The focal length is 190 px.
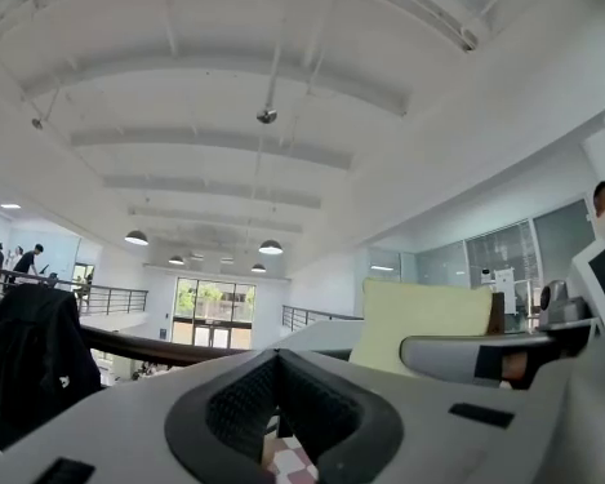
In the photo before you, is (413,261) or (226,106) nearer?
(226,106)

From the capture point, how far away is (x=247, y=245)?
17.093 ft

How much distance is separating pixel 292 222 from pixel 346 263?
179.4 centimetres

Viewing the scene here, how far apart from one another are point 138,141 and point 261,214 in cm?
263.2

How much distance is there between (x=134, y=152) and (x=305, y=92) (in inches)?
104.31

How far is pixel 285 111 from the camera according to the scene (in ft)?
6.817

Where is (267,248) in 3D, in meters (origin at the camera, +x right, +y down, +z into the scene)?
(-0.601, 0.109, 3.328)

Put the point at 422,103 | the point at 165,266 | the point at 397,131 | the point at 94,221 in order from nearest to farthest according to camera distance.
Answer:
the point at 422,103, the point at 397,131, the point at 94,221, the point at 165,266

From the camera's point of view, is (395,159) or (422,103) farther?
(395,159)

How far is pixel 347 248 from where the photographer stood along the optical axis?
122.41 inches

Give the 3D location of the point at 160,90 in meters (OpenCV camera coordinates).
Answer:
(-1.501, -1.745, 1.545)

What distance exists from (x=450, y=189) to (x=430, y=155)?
446 millimetres

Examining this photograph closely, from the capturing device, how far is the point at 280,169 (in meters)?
2.995

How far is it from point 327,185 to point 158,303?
5.406 m

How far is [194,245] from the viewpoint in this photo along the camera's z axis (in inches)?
198.91

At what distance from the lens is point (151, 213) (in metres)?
3.611

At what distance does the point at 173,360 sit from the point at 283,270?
5.182m

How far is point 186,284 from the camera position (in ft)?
15.904

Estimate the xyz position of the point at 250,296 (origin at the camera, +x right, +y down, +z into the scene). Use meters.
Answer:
(-1.442, 1.533, 5.214)

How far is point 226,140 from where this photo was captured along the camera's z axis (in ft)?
7.876

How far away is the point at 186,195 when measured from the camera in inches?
130.07

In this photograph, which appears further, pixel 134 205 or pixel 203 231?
pixel 203 231

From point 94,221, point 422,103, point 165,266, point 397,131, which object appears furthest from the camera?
point 165,266
